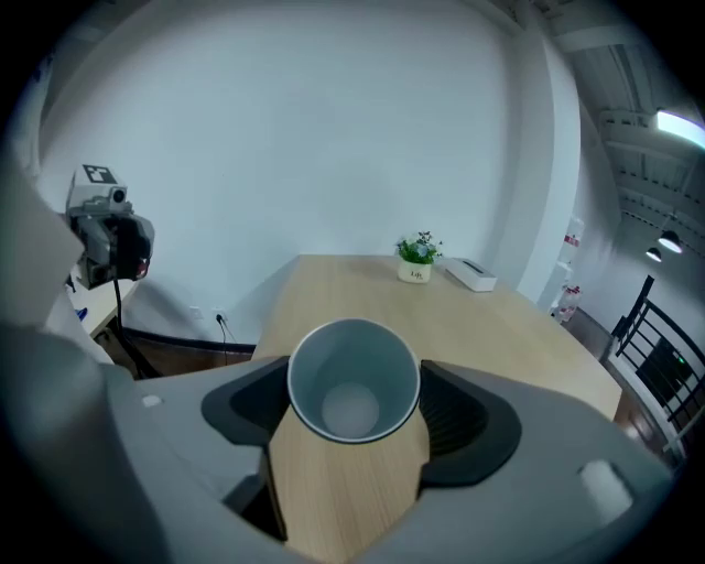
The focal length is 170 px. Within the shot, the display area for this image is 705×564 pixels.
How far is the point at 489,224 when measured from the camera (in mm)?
856

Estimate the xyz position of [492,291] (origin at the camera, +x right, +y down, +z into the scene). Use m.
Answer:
(0.611, 0.048, 0.604)

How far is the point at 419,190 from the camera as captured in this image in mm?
732

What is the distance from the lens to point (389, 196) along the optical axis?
0.734m

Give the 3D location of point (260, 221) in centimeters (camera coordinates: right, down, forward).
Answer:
(-44.0, -27.6, 70.1)

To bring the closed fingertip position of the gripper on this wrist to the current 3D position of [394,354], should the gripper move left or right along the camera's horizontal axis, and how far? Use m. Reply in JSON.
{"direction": "right", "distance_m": 0.032}

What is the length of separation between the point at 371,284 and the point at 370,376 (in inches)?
19.29

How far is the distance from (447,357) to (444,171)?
859mm

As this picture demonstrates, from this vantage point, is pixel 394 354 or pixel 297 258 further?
pixel 297 258

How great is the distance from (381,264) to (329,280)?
0.279 meters

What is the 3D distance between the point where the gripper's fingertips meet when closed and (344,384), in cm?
2.2

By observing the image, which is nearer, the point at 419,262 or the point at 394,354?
the point at 394,354

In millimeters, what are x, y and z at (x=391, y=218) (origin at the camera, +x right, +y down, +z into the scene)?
(187, -306, 783)

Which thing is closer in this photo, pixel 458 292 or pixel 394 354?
pixel 394 354

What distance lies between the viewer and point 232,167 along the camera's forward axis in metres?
0.570

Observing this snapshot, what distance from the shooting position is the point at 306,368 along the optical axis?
93 mm

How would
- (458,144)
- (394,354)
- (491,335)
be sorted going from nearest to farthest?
(394,354) < (491,335) < (458,144)

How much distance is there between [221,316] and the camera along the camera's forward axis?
34.85 inches

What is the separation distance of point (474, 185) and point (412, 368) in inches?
42.88

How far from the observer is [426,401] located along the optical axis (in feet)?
0.250

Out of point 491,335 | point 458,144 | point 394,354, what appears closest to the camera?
point 394,354

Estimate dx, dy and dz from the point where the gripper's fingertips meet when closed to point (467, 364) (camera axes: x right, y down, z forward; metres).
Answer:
(0.260, 0.133, 0.197)

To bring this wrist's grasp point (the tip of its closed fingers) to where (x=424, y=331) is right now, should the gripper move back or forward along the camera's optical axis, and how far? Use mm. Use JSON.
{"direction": "forward", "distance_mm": 291}

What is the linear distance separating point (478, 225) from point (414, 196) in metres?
0.482

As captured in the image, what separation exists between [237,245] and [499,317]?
115.1 cm

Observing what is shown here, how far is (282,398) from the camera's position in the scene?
2.84 inches

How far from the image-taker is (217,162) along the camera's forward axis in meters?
0.540
